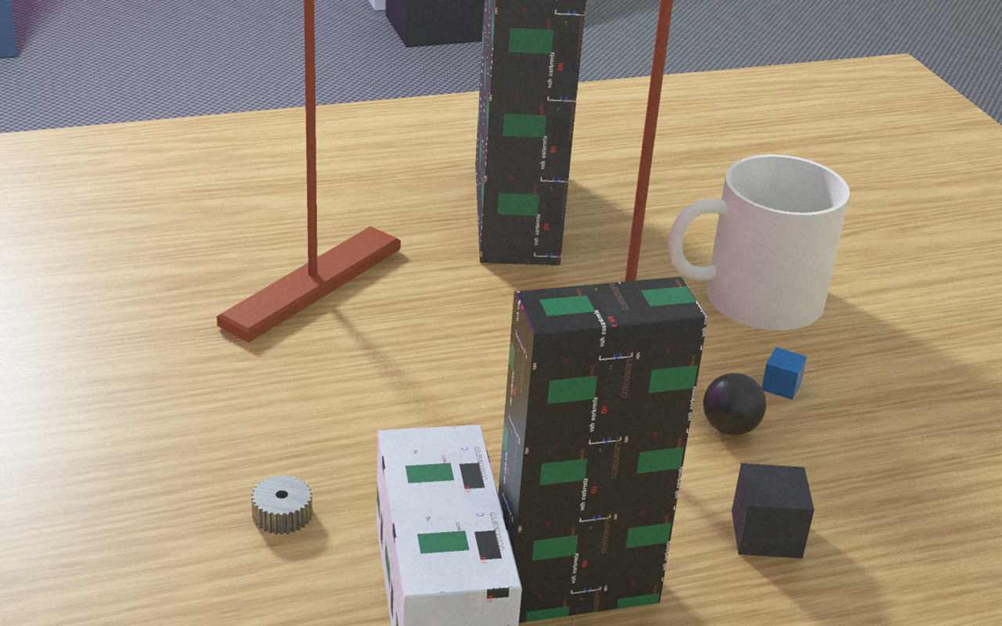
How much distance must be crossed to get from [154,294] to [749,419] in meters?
0.422

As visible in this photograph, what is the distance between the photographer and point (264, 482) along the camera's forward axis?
84.8cm

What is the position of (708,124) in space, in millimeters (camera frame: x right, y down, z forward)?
(185, -168, 1304)

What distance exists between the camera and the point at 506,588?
712mm

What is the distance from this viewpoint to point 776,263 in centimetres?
100.7

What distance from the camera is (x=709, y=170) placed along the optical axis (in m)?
1.232

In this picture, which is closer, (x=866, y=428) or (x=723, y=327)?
(x=866, y=428)

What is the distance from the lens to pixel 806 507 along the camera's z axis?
824 mm

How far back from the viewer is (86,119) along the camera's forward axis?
282.7 cm

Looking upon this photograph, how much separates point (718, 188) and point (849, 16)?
2465mm

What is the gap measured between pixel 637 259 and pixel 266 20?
2.567 metres

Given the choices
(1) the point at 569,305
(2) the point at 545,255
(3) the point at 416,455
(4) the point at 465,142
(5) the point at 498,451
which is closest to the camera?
(1) the point at 569,305

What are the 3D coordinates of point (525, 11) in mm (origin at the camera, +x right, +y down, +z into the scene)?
(16, -202, 978)

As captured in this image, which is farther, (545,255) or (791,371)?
(545,255)

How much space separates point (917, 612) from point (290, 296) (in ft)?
1.519

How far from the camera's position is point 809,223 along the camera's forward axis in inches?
38.98

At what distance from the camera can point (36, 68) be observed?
2999 millimetres

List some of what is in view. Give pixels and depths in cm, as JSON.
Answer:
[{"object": "mug", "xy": [769, 245], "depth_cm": 100.1}, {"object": "box", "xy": [443, 530], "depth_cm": 74.3}]
